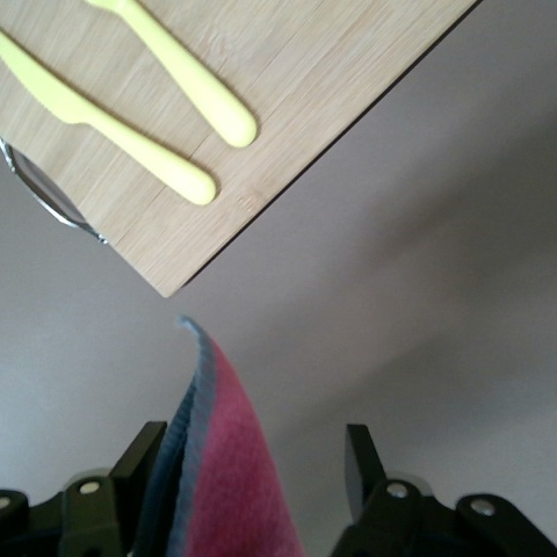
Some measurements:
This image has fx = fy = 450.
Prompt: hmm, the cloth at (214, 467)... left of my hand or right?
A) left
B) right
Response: A

